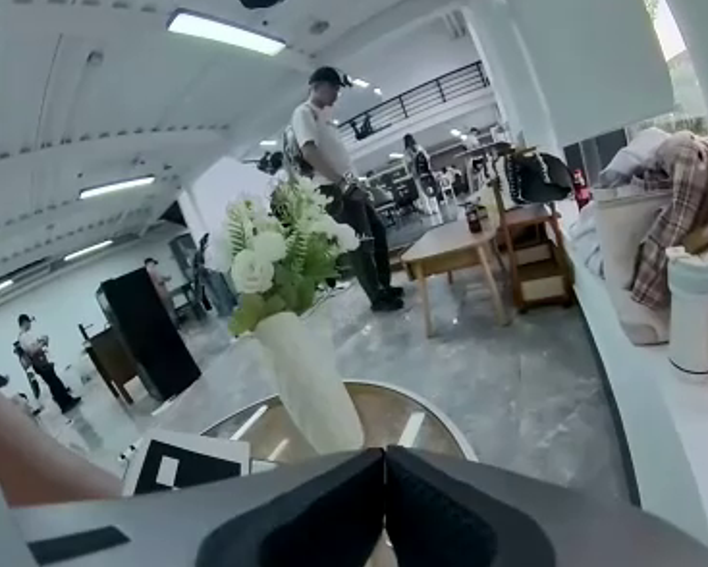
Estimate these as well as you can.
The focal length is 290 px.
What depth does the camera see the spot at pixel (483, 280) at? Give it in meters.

2.062 meters

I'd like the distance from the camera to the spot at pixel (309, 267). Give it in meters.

0.325 meters

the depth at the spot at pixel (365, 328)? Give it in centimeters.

215.6 centimeters

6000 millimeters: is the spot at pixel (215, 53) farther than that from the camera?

No

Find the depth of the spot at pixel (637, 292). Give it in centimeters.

29.5 centimeters

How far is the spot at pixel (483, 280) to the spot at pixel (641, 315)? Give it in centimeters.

180.9 centimeters

